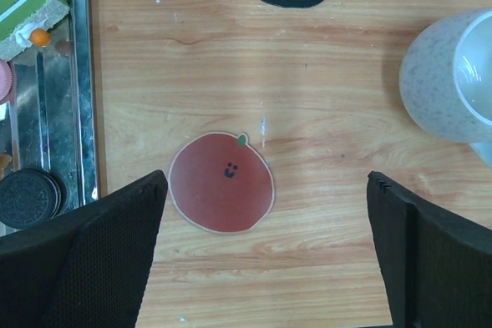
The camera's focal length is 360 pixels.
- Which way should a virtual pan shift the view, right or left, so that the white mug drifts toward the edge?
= left
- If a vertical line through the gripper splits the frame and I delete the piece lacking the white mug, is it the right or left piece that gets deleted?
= left
